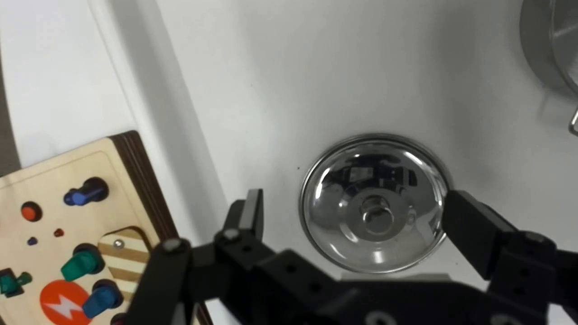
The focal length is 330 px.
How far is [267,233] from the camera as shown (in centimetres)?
22.6

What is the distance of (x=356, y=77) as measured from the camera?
0.193 m

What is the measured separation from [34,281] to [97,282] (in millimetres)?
51

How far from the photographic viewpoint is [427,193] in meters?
0.200

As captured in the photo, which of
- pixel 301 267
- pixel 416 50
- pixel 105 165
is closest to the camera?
pixel 301 267

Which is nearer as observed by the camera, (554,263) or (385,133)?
(554,263)

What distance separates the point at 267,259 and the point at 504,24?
177 mm

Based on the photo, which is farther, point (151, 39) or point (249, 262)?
point (151, 39)

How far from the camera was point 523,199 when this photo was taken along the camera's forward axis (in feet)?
0.650

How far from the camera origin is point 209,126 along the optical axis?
0.697 feet

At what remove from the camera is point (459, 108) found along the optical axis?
19.0 centimetres

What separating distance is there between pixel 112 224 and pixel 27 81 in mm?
119

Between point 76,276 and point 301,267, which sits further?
point 76,276

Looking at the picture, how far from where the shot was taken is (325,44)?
19.0 centimetres

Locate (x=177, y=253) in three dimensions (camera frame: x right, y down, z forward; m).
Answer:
(-0.035, 0.028, 0.102)

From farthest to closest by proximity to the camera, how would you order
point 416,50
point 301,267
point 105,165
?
point 105,165
point 416,50
point 301,267

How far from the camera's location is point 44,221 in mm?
224

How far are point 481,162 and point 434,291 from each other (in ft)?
0.431

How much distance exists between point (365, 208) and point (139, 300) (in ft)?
0.496

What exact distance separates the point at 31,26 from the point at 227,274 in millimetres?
225

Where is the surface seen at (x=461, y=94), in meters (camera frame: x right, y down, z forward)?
(0.097, -0.039, 0.187)

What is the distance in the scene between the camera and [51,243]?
0.747ft

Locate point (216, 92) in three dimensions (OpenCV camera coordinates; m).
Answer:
(-0.046, -0.044, 0.206)
